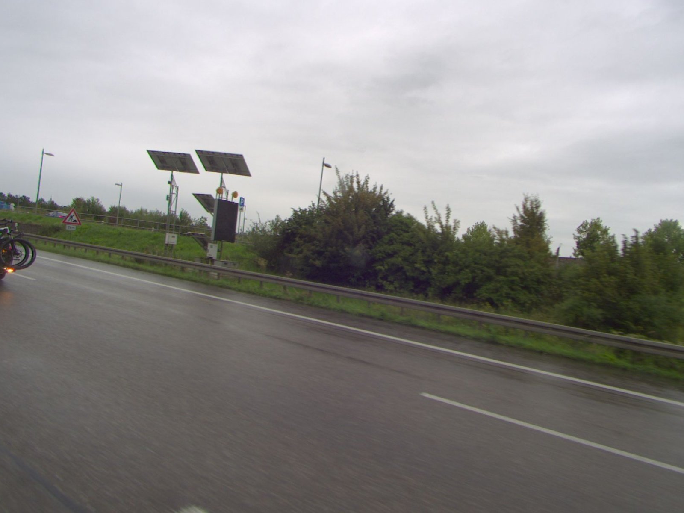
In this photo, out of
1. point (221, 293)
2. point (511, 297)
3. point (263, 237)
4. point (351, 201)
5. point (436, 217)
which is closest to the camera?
point (221, 293)

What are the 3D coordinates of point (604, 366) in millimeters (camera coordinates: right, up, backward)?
(6535, -2640, -10161)

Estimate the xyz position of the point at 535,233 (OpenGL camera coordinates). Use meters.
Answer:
(8.55, 0.96, -18.26)

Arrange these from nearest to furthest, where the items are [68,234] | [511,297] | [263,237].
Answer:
[511,297] → [263,237] → [68,234]

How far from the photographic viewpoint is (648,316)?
500 inches

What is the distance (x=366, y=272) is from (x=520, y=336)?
9.44m

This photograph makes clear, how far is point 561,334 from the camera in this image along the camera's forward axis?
11.2 metres

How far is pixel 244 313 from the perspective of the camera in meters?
10.8

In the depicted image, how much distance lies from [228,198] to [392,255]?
361 inches

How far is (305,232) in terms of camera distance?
836 inches

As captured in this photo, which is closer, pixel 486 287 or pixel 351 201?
pixel 486 287

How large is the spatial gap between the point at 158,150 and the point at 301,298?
1489 cm

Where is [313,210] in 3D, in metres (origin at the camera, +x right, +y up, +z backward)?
(-1.51, 2.35, -22.47)

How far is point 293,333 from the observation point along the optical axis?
8774 millimetres

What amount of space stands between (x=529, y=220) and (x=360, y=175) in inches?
320

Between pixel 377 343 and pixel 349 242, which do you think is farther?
pixel 349 242

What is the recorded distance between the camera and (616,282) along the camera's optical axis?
41.1 feet

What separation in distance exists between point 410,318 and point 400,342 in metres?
3.73

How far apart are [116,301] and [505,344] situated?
32.6 feet

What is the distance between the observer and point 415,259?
19.0 m

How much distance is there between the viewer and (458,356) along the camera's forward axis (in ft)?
28.5

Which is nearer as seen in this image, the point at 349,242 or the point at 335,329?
the point at 335,329

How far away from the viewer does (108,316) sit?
8.01 metres
